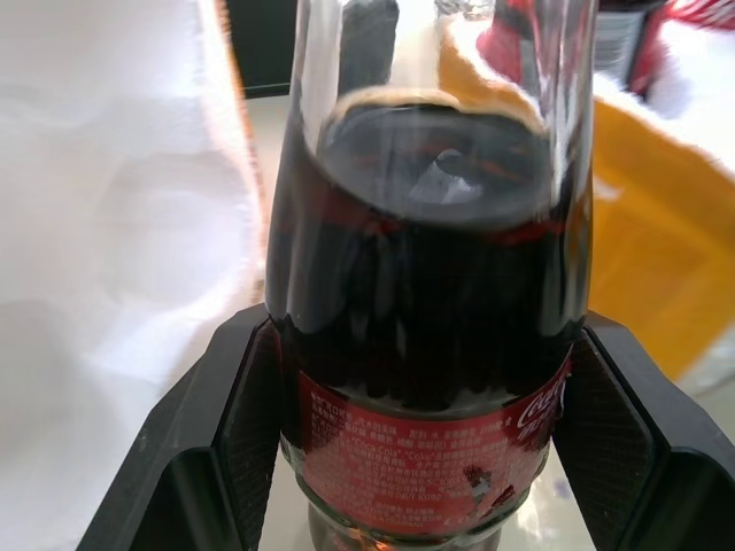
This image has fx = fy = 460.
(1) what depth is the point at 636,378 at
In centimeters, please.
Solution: Roughly 6.5 centimeters from the viewpoint.
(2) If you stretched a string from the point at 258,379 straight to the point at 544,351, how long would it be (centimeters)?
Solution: Estimated: 4.4 centimeters.
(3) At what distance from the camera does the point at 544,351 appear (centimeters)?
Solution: Looks like 6.5 centimeters.
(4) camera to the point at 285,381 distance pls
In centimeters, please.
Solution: It's about 7.5 centimeters away.
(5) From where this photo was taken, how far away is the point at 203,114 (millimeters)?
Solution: 167 millimeters, roughly.
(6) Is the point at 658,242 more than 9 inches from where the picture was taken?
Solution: No.
